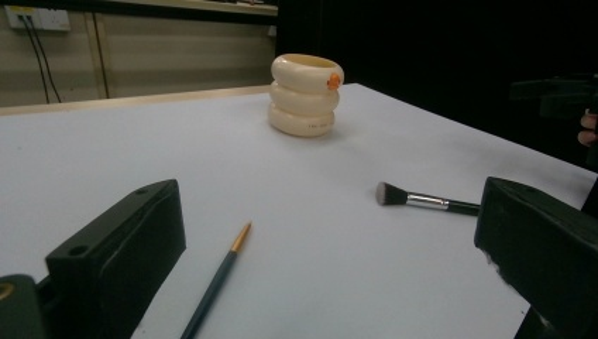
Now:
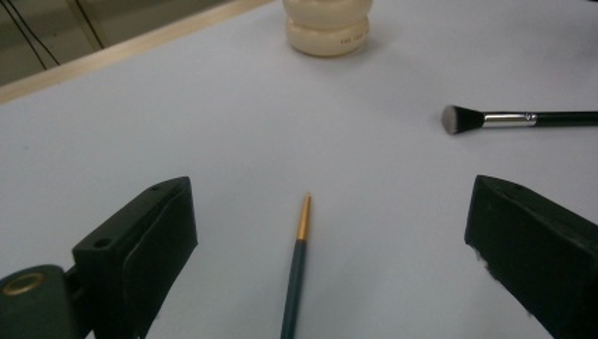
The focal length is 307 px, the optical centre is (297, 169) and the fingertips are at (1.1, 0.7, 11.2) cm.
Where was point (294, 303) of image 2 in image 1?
[209, 299]
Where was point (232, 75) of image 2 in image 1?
[214, 133]
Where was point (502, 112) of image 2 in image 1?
[422, 194]
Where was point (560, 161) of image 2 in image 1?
[462, 238]
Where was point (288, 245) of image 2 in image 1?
[221, 253]
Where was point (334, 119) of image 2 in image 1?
[289, 178]
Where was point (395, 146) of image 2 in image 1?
[333, 205]
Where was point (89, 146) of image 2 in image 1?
[73, 156]
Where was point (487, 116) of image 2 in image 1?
[410, 195]
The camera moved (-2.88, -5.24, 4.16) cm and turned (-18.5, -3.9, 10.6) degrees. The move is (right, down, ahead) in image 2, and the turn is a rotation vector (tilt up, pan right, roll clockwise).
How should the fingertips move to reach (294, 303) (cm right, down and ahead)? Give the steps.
Match in image 1: (209, 299)
Lens distortion: small
Without the rotation = (209, 299) rotated by (18.5, 3.9, -10.6) degrees = (252, 203)
Disparity in y = 203 − 303 = -100 px
Pixels from centre = 203 − 169 = 34 px
Depth = (focal length × move down − pixels from centre × move ahead) / disparity = (307 × (-5.24) − 34 × 4.16) / (-100) = (-1608.68 − 141.44) / (-100) = -1750.12 / (-100) = 17.5 cm
Right of the camera = (x − centre x) × depth / focal length = (294 − 297) × 17.5 / 307 = -0.2 cm
Down from the camera = (y − centre y) × depth / focal length = (303 − 169) × 17.5 / 307 = 7.6 cm
Offset = (right, down, depth) − fingertips = (-0.2, 7.6, 17.5) − (1.1, 0.7, 11.2) = (-1.3, 6.9, 6.3) cm
If I closed now, would that point be between the fingertips? no
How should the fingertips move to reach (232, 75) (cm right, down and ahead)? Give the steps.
Match in image 1: (214, 133)
Lens distortion: small
Without the rotation = (214, 133) rotated by (18.5, 3.9, -10.6) degrees = (215, 43)
Disparity in y = 43 − 75 = -32 px
Pixels from centre = 43 − 169 = -126 px
Depth = (focal length × move down − pixels from centre × move ahead) / disparity = (307 × (-5.24) − (-126) × 4.16) / (-32) = (-1608.68 − (-524.16)) / (-32) = -1084.52 / (-32) = 33.9 cm
Right of the camera = (x − centre x) × depth / focal length = (232 − 297) × 33.9 / 307 = -7.2 cm
Down from the camera = (y − centre y) × depth / focal length = (75 − 169) × 33.9 / 307 = -10.4 cm
Offset = (right, down, depth) − fingertips = (-7.2, -10.4, 33.9) − (1.1, 0.7, 11.2) = (-8.3, -11.1, 22.7) cm
If I closed now, would that point be between the fingertips? no
